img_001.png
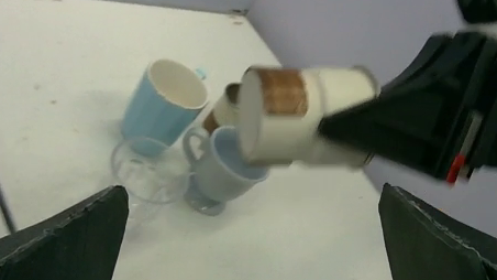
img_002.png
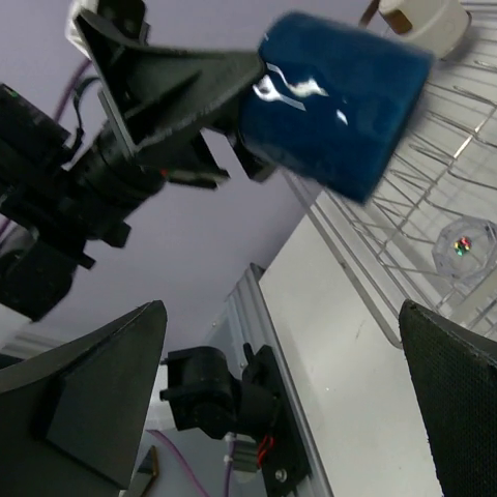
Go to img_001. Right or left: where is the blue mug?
left

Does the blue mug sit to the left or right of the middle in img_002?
right

